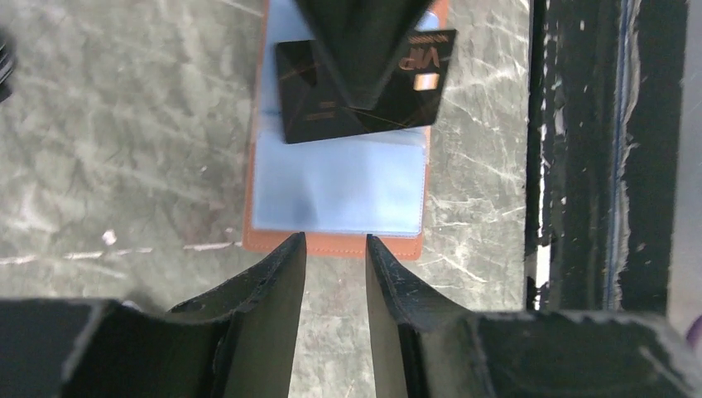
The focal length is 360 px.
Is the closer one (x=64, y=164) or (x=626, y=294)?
(x=64, y=164)

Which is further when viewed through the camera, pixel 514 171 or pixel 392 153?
pixel 514 171

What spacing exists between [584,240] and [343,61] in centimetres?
22.0

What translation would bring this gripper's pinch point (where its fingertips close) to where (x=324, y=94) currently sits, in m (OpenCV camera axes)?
(-0.006, -0.068, 0.020)

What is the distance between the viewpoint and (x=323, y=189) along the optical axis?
0.189 metres

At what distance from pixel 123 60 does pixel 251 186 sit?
9.1 centimetres

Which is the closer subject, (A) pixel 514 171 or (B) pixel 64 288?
(B) pixel 64 288

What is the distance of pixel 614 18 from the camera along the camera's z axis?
0.241 meters

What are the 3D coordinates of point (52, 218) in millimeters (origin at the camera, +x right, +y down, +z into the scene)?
(-153, 9, 181)

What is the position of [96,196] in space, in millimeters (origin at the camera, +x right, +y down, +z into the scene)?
(-132, -3, 185)

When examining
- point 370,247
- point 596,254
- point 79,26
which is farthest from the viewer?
point 596,254

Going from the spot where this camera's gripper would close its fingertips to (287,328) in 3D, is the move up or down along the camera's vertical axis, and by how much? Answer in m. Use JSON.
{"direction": "down", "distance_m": 0.020}

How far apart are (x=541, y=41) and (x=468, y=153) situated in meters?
0.091

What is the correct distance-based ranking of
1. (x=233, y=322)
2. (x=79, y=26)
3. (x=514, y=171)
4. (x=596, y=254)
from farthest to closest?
(x=596, y=254)
(x=514, y=171)
(x=79, y=26)
(x=233, y=322)

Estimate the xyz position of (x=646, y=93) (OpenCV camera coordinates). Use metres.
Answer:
(0.211, -0.076, 0.251)

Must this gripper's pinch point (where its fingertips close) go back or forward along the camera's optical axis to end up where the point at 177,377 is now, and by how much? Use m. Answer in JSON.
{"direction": "back", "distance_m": 0.103}

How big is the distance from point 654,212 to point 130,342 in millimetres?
337

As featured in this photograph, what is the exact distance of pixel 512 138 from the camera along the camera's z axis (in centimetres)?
23.6

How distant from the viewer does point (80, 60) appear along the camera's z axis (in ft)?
0.581

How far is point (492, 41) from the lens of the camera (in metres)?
0.226

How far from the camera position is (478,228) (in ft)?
0.780

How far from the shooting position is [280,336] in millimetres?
94

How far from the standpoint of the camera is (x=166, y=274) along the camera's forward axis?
0.645ft

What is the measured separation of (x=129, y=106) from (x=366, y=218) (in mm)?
137

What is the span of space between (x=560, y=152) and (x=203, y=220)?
0.772ft

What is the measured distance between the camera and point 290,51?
0.154 meters

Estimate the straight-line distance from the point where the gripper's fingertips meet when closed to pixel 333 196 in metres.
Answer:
0.045
